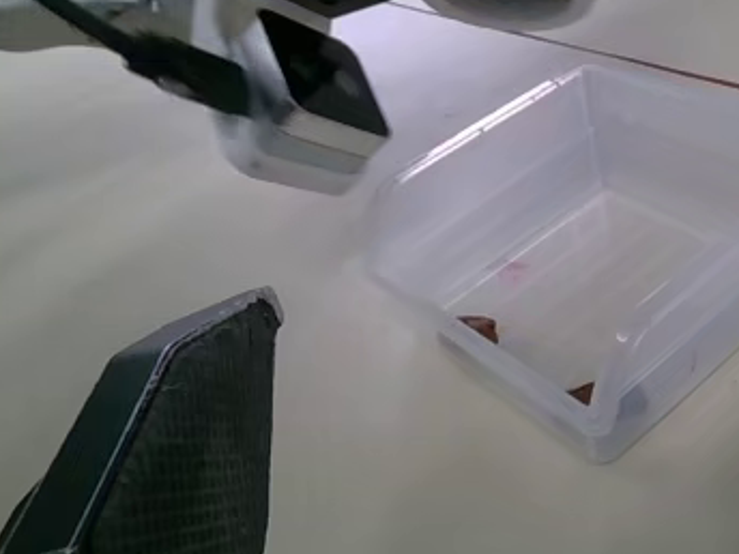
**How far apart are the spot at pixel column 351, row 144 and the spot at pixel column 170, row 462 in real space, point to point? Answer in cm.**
18.7 centimetres

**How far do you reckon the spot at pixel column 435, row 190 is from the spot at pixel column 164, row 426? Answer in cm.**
21.0 centimetres

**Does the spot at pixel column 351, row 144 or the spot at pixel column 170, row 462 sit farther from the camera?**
the spot at pixel column 351, row 144

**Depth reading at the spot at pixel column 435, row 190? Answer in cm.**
27.6 centimetres

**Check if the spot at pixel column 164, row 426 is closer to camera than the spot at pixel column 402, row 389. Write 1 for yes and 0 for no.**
1

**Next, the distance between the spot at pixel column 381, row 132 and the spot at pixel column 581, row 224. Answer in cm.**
8.3 centimetres

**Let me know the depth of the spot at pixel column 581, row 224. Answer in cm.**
29.4 centimetres

